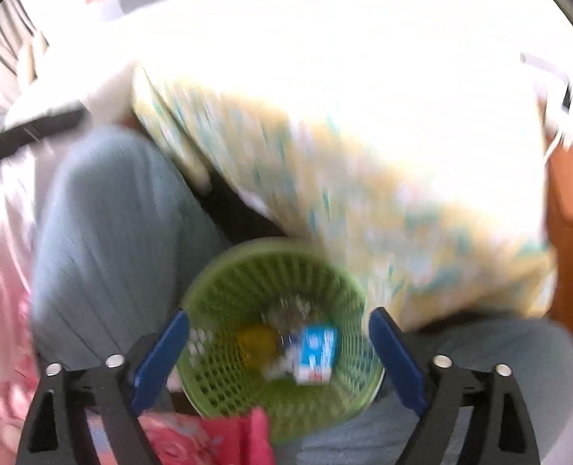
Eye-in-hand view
The surface at 88,313 and the surface at 91,116 are 23.6 centimeters apart.
Of the surface at 370,294 and the surface at 452,306, the one nearer the lens is the surface at 452,306.
Seen from the camera, the surface at 291,240 lies at a depth of 30.2 centimeters.
Comparing the surface at 91,116 with the surface at 88,313, the object at greater depth is the surface at 91,116.
From the look of it, the surface at 220,187 is 35.1 centimeters from the camera.
The surface at 430,151 appears at a camera distance of 11.5 centimeters.
